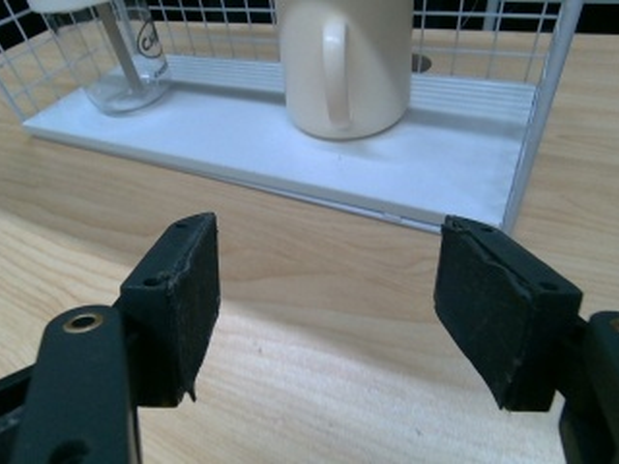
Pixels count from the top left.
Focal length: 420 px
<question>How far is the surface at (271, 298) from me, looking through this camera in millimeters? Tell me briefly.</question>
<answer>Around 213 mm.</answer>
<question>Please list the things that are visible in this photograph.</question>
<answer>The photograph shows a cream mug, a clear glass container, a white wire rack, a light wooden surface and the two black jaws of a gripper.</answer>
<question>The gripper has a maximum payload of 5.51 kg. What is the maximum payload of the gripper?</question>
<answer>The maximum payload of the gripper is 5.51 kg.</answer>
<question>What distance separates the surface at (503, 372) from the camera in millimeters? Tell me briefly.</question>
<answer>Maybe 80 mm.</answer>
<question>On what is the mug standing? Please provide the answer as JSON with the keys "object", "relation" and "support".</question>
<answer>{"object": "mug", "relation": "on", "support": "white shelf of a wire rack"}</answer>
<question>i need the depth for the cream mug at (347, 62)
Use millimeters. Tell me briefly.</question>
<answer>232 mm from the camera.</answer>
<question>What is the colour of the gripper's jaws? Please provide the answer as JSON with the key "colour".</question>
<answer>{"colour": "black"}</answer>
